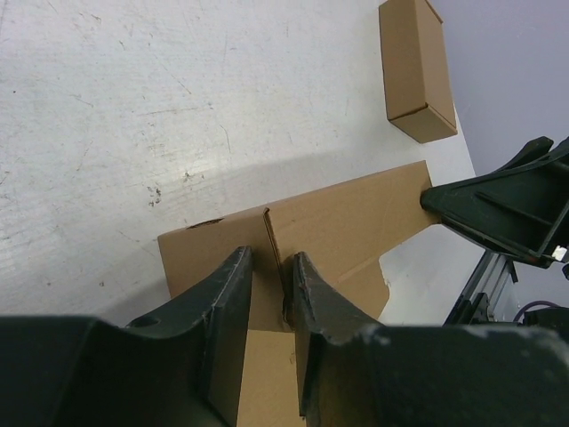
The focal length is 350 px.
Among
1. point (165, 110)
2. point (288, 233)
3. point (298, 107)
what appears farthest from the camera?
point (298, 107)

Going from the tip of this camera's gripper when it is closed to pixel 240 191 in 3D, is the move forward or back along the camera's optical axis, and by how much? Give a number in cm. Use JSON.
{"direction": "forward", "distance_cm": 10.1}

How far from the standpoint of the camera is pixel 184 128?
22.6 cm

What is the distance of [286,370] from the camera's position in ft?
0.824

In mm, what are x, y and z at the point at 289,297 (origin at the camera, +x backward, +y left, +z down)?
(-138, -3, 32)

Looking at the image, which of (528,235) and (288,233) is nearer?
(288,233)

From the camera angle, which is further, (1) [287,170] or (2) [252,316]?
(1) [287,170]

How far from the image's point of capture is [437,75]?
44.8cm

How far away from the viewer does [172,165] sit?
0.215m

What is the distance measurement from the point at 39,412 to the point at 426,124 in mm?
481

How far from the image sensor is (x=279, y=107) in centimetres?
29.6

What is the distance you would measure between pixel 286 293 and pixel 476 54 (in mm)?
716

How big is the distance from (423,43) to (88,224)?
0.434m

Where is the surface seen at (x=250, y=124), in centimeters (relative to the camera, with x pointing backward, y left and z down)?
(-26.8, 2.5, -7.1)

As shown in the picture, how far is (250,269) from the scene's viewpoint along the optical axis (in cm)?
13.4

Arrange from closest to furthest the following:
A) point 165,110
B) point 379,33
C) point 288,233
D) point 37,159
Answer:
point 288,233
point 37,159
point 165,110
point 379,33

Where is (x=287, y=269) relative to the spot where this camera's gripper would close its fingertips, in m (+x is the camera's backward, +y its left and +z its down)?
(0.010, -0.007, 0.003)

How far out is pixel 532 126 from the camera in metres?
0.633

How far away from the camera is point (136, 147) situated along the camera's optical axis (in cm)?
20.1

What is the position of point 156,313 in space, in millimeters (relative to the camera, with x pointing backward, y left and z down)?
(-80, 29, 22)

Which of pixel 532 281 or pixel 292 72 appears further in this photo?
pixel 532 281

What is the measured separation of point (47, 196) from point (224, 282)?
11.8 cm

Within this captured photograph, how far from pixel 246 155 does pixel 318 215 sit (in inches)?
4.68

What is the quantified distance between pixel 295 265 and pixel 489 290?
60.6 centimetres

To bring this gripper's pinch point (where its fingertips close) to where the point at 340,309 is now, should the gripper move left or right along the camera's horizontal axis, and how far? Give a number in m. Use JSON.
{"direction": "right", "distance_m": 0.019}

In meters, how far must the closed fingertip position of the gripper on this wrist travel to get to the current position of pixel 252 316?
0.027

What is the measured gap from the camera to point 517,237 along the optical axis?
234mm
